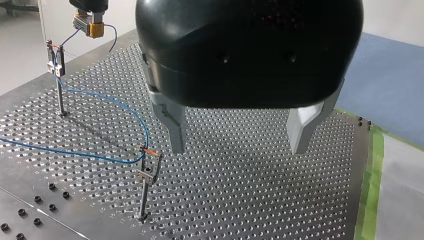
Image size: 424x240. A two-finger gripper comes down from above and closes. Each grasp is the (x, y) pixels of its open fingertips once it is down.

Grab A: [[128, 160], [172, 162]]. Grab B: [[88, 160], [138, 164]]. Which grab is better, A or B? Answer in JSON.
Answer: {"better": "A", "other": "misses"}

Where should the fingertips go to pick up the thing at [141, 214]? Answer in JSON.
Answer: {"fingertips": [[127, 162], [171, 161]]}

